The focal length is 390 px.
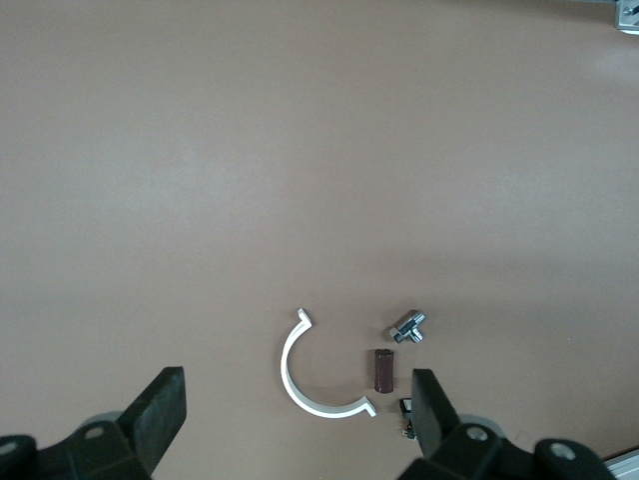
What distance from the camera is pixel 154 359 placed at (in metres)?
0.60

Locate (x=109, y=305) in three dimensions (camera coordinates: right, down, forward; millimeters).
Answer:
(-330, 95, 595)

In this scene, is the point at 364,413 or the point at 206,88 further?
the point at 364,413

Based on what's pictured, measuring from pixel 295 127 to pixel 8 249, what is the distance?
0.47 m

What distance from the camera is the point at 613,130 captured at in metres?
0.60

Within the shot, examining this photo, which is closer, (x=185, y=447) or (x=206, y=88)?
(x=206, y=88)

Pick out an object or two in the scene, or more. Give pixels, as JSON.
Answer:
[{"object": "white half-ring clamp", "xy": [291, 387]}]

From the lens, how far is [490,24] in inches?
22.81

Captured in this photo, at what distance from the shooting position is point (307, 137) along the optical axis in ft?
1.92

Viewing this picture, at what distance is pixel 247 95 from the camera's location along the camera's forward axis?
0.58 m

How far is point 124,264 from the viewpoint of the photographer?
0.59m

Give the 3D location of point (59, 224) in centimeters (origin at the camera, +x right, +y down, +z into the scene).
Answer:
(-40.1, -3.0, 58.4)

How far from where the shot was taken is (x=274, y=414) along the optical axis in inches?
24.13

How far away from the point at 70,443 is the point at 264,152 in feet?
1.71

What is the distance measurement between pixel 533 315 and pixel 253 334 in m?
0.45

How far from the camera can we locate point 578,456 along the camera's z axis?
0.305 feet

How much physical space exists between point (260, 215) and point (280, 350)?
8.37 inches
